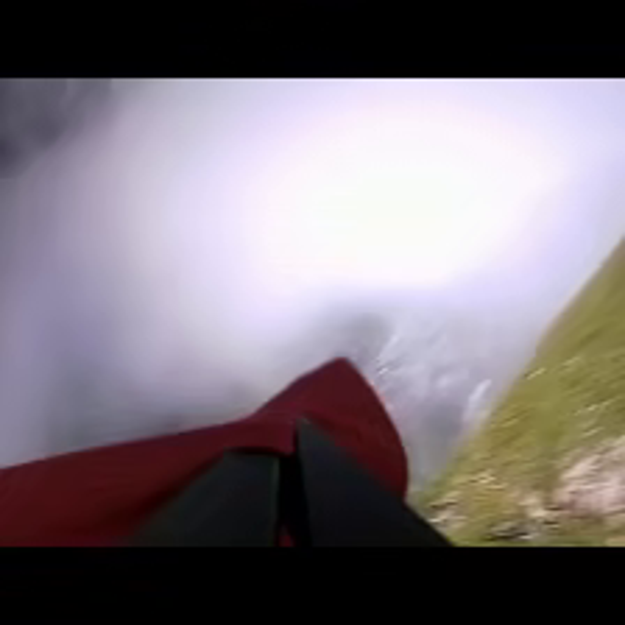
From the look of it, the point at column 260, row 458 is 0.134m from the camera.
In this image, the depth of the point at column 232, row 475 is roughly 0.124m.
In camera coordinates, the point at column 319, row 528 has a depth of 0.108m.
The point at column 339, row 500 has a depth from the camera of 0.114m.
